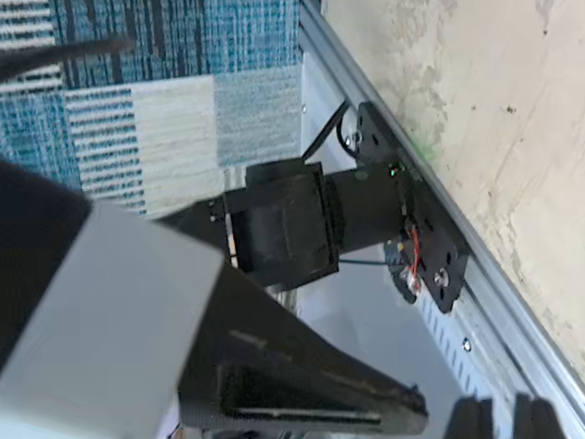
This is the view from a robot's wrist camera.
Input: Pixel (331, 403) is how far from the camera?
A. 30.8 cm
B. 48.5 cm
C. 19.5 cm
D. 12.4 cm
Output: C
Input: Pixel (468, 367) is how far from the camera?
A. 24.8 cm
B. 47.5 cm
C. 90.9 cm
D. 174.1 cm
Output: B
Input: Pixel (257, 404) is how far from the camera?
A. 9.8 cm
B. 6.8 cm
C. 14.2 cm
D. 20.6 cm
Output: D
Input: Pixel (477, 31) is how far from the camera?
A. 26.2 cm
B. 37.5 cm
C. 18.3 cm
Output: B
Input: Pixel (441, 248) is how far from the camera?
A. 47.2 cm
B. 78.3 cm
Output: A
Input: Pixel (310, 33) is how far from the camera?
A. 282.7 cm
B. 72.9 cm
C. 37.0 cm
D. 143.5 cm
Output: B
